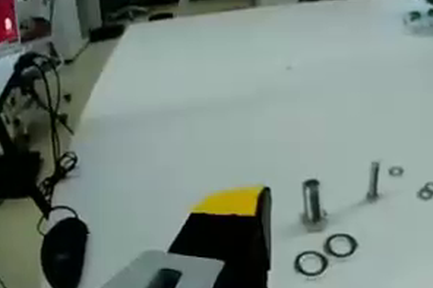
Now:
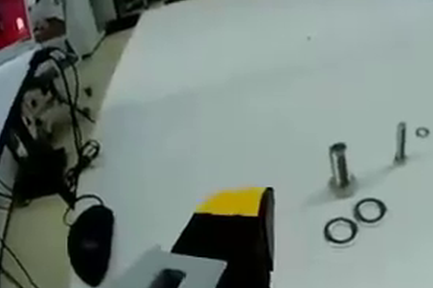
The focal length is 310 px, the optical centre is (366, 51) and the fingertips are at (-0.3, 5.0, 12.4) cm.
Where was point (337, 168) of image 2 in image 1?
[309, 203]
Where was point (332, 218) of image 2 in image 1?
[303, 251]
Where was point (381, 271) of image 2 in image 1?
out of view
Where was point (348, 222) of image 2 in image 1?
[318, 256]
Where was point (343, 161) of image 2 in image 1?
[315, 196]
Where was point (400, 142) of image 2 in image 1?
[372, 180]
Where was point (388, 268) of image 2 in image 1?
out of view
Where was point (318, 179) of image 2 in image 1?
[291, 212]
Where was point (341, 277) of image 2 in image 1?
out of view
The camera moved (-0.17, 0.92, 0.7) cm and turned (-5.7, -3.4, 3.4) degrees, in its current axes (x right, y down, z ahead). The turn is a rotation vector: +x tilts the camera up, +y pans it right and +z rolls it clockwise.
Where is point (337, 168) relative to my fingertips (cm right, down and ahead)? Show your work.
Same point in image 1: (309, 203)
Lens distortion: too large to triangulate
Depth ≈ 31.2 cm
Right of the camera ≈ -3.2 cm
Down from the camera ≈ 12.4 cm
Offset = (right, down, depth) - fingertips = (-3.2, 12.4, 31.2) - (-0.3, 5.0, 12.4) = (-2.9, 7.4, 18.8) cm
Is that point where the fingertips would close? no
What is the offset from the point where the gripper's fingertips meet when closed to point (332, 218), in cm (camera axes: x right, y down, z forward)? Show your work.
Same point in image 1: (303, 251)
Lens distortion: too large to triangulate
Depth ≈ 29.5 cm
Right of the camera ≈ -3.6 cm
Down from the camera ≈ 17.8 cm
Offset = (right, down, depth) - fingertips = (-3.6, 17.8, 29.5) - (-0.3, 5.0, 12.4) = (-3.3, 12.8, 17.1) cm
Is that point where the fingertips would close? no
